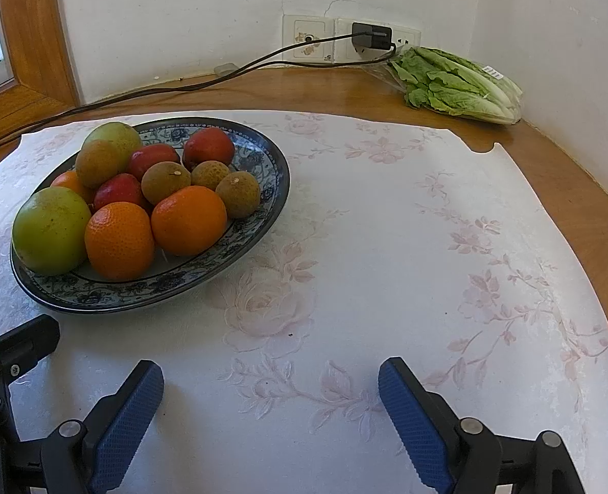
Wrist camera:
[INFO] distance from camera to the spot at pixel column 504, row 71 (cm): 47.9
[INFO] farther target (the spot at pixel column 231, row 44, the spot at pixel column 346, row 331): spot at pixel column 231, row 44
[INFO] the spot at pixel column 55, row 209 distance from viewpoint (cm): 11.3
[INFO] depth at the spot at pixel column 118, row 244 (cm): 11.9
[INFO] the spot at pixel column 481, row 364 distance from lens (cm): 12.0
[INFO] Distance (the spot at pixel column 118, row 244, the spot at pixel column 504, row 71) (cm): 71.5
